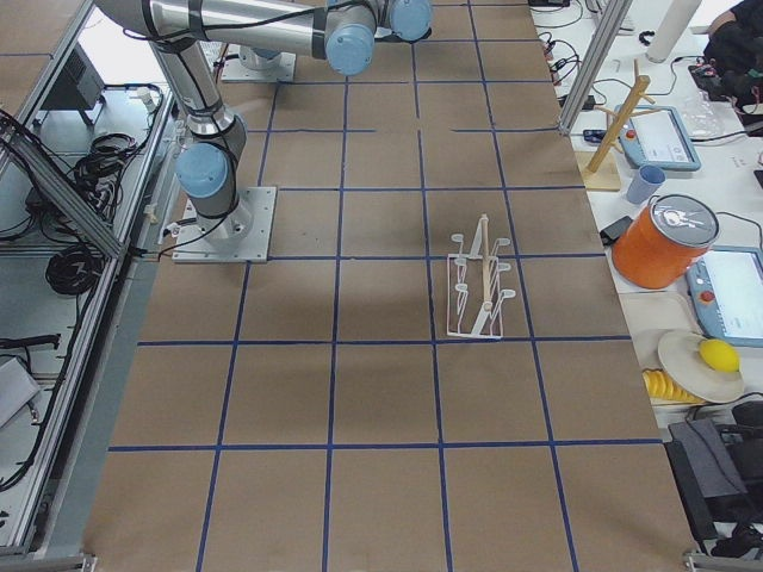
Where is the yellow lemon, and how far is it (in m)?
(717, 354), 1.041 m
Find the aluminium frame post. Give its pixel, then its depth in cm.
(612, 23), 109.7 cm
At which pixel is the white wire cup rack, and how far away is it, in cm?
(473, 292), 111.9 cm
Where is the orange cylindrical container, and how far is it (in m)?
(672, 231), 1.057 m
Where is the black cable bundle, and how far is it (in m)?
(74, 271), 1.974 m
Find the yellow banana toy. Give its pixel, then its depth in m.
(659, 384), 1.042 m
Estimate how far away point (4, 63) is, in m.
1.554
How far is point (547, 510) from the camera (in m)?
0.881
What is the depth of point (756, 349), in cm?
112.0
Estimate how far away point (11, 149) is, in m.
1.396
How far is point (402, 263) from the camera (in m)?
1.169
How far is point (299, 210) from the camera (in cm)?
126.1
